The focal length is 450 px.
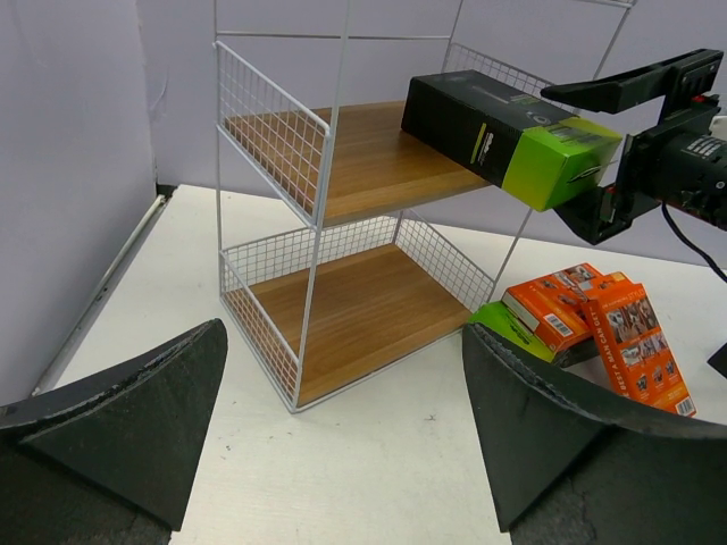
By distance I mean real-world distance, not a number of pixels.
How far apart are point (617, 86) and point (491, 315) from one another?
1.030 feet

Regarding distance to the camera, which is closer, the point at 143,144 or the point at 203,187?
the point at 143,144

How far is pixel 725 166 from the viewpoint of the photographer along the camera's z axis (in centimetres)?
30.4

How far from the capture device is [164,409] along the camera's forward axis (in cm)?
10.2

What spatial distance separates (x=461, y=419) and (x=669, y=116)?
0.354 meters

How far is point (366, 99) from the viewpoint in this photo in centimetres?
68.6

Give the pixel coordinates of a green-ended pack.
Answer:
(500, 324)

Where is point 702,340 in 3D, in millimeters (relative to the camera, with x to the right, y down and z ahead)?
(540, 99, 697)

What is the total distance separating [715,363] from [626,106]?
0.519 m

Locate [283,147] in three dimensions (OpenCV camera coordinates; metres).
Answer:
(-0.071, -0.119, 0.405)

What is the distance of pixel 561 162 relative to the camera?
13.67 inches

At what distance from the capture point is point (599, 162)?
0.379m

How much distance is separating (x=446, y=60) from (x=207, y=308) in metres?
0.480

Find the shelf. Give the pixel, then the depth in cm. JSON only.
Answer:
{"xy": [375, 170], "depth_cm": 39.0}

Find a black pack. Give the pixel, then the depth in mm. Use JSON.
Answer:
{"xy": [489, 125], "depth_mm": 390}

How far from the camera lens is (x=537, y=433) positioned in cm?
8.7

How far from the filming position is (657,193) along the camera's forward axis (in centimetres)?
34.9

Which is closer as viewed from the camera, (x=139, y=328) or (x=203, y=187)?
(x=139, y=328)

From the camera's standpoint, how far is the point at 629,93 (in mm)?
325

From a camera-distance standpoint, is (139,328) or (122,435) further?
(139,328)
